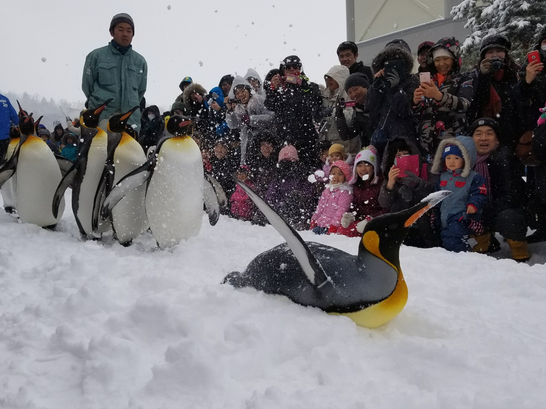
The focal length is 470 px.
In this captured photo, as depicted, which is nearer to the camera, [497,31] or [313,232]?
[313,232]

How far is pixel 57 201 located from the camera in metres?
3.11

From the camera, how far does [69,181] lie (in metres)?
3.14

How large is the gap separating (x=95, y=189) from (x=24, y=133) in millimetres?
812

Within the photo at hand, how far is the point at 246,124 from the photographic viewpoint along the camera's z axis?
493 centimetres

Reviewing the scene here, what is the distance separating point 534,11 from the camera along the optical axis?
10.9 m

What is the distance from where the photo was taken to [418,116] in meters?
3.97

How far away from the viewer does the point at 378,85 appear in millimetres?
4024

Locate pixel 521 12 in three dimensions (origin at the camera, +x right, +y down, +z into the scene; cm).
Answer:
(538, -416, 1088)

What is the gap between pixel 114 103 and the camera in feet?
13.3

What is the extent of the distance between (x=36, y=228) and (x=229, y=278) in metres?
1.92

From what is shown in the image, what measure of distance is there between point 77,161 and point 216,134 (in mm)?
2369

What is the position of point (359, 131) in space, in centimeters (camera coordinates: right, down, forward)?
(80, -68, 453)

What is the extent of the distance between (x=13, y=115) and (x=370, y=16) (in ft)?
53.1

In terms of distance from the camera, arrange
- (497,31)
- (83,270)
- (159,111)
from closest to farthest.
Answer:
(83,270)
(159,111)
(497,31)

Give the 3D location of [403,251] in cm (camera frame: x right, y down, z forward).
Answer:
(78, 28, 291)

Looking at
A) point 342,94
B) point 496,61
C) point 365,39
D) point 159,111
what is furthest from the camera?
point 365,39

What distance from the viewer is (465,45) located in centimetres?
1150

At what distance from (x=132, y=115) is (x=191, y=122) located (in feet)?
3.96

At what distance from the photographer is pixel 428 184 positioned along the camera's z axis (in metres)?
3.66

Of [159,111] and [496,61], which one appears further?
[159,111]

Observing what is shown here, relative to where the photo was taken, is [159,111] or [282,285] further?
[159,111]

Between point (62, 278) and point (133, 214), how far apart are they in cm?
108
